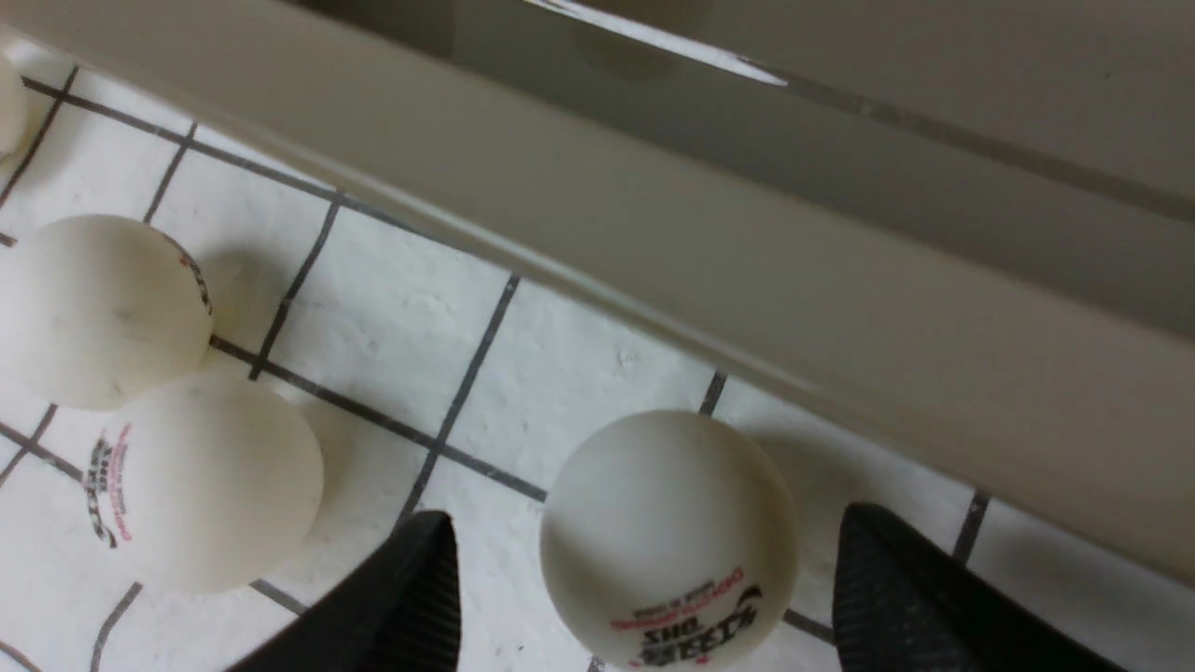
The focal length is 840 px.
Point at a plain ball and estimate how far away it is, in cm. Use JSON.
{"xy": [669, 524], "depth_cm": 11.4}
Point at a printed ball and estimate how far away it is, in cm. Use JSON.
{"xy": [205, 474], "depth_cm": 14.2}
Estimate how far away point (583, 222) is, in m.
0.070
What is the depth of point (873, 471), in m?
0.145
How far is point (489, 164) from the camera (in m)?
0.074
